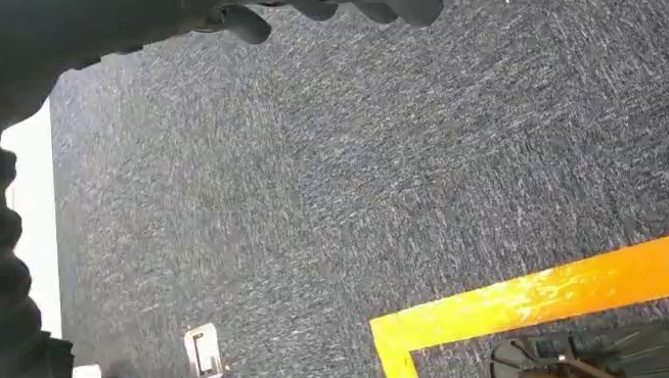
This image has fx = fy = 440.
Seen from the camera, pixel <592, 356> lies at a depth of 478 mm.
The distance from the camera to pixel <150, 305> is 1203 mm.
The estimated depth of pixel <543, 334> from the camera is 527 mm.
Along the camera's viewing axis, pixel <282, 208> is 852 mm out.
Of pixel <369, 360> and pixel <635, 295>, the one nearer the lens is pixel <635, 295>.
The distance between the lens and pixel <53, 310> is 1640 mm.
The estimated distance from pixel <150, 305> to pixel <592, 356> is 1076 mm.
